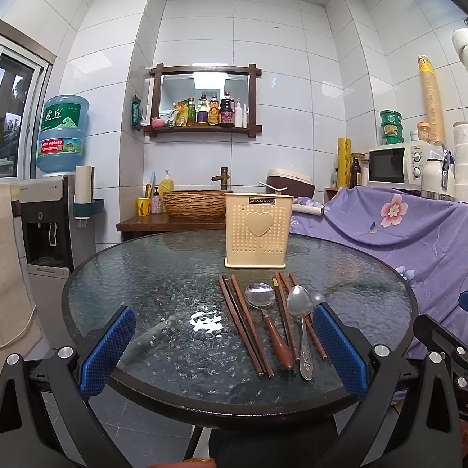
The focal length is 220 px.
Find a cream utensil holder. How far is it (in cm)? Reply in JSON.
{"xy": [256, 230], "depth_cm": 45.0}
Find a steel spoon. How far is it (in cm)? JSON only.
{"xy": [301, 324], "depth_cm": 26.2}
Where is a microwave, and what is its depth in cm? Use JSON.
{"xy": [398, 164], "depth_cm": 81.4}
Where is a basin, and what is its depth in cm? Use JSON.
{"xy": [193, 205], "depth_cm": 103.7}
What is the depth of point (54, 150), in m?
0.718
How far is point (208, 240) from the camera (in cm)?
70.7
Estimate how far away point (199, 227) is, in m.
1.024
